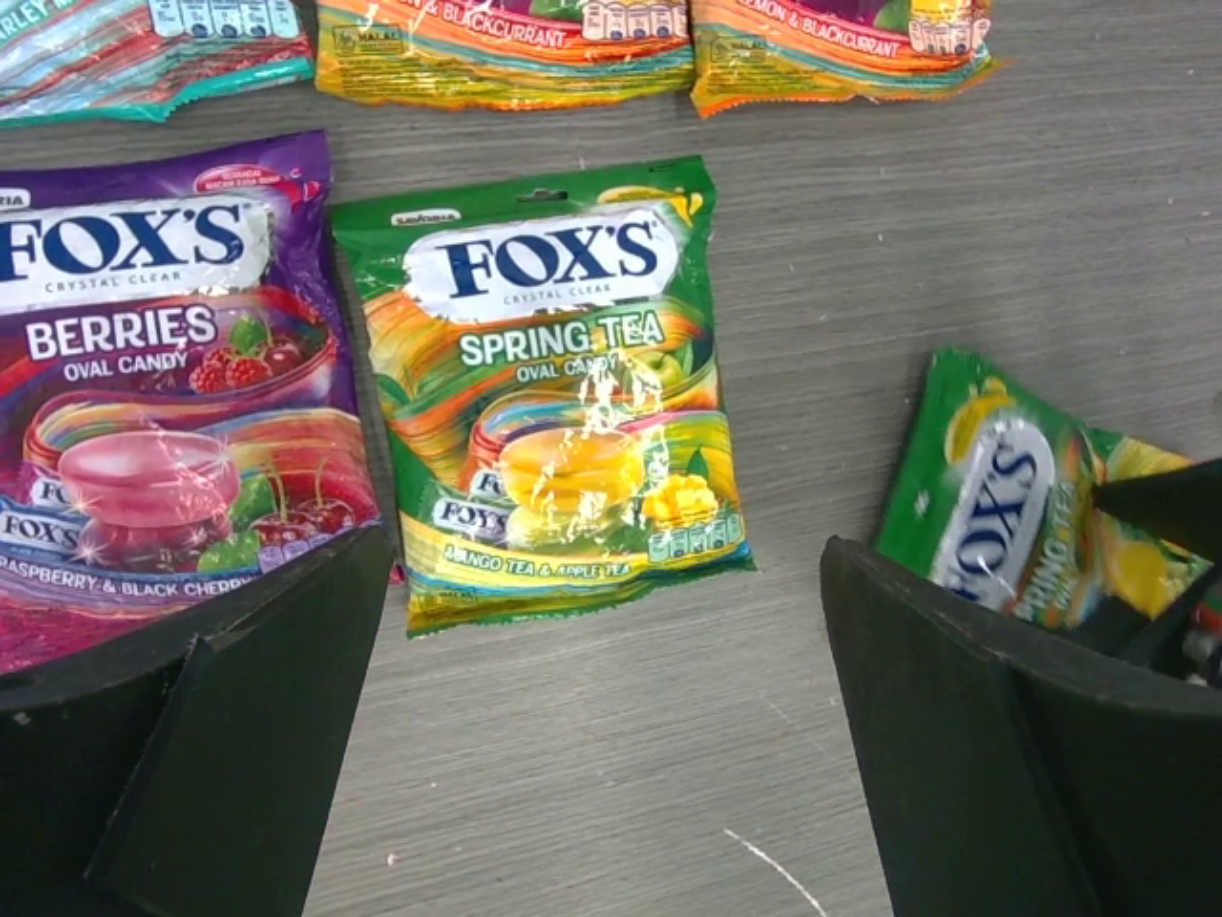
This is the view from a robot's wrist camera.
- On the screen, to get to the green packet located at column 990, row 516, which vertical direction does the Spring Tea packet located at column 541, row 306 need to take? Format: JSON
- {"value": "down"}
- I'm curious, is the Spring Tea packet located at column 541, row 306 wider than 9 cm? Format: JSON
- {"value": true}
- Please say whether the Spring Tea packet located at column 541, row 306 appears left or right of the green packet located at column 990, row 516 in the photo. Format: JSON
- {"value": "left"}
